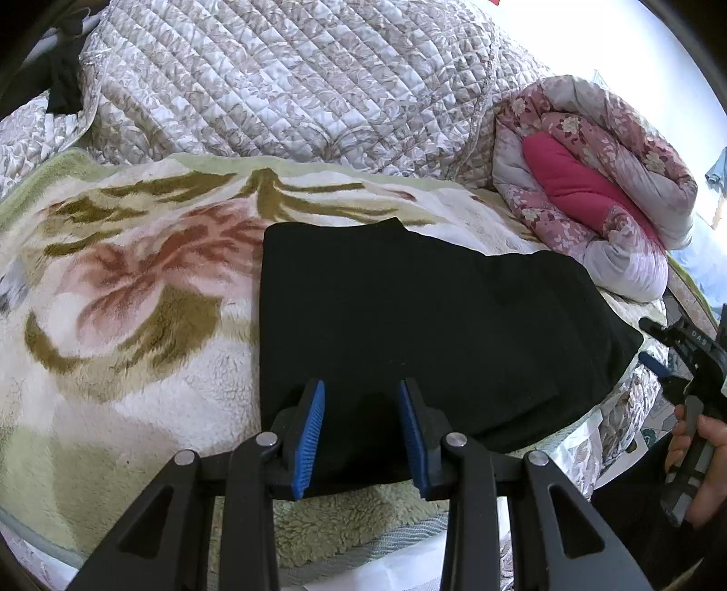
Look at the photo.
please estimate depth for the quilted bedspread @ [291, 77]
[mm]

342

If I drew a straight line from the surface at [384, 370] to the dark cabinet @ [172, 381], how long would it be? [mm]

Not in this picture.

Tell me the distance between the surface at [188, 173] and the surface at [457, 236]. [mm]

364

